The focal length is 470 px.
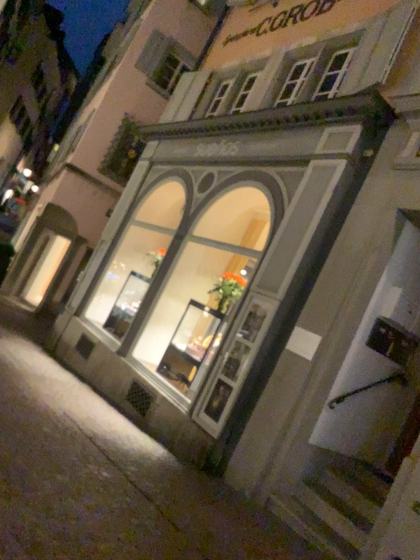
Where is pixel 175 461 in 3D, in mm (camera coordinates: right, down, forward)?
(-362, 1971, 4949)

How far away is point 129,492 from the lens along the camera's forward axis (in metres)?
3.51

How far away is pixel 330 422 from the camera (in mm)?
4711

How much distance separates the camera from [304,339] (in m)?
4.73

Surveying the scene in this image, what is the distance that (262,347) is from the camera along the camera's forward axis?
4.96m

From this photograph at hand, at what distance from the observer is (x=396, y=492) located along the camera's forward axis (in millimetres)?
3516

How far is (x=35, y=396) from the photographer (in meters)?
4.95

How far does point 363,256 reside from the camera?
463 centimetres

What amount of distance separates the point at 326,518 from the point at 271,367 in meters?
1.47

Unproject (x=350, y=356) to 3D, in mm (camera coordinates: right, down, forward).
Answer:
(1401, 822, 4691)

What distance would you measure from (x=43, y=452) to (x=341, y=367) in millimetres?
2798

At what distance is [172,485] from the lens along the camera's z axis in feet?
13.3

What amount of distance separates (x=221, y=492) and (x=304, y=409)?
3.66 ft

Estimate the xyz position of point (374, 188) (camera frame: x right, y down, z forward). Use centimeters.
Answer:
(168, -88, 481)

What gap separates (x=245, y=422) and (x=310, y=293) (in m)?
1.52

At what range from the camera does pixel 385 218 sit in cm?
457
